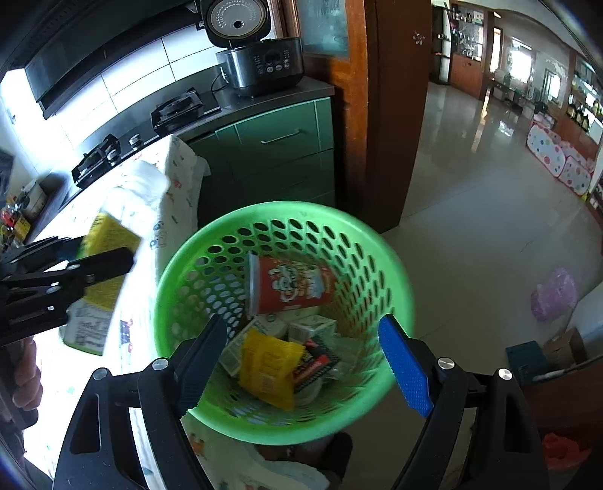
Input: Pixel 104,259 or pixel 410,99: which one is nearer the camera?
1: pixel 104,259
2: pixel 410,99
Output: 1
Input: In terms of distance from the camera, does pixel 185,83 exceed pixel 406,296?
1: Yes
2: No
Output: 1
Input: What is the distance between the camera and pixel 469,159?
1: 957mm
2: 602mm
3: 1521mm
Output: 3
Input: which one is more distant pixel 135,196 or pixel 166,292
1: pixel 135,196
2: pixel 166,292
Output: 1
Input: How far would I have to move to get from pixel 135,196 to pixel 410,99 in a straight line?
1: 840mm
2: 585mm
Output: 1
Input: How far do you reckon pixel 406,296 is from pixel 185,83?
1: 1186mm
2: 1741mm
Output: 1
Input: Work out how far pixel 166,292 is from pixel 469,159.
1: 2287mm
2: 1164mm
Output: 1
